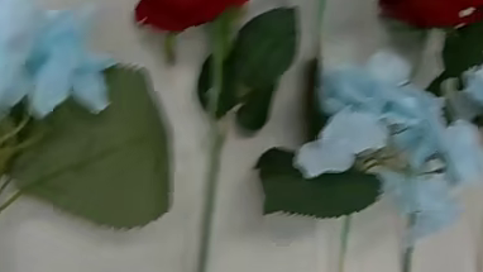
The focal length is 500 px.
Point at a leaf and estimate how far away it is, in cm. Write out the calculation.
Position in the image: (120, 166)
Endpoints: (53, 204), (163, 121)
Apparent span = √((163 - 53)² + (204 - 121)²) = 138 px
Physical span ≈ 7.9 cm
Depth = focal length · physical span / apparent span = 500 · 7.9 / 138 = 28.6 cm
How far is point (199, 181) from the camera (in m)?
0.360
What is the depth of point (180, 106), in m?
0.348
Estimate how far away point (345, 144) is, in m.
0.335
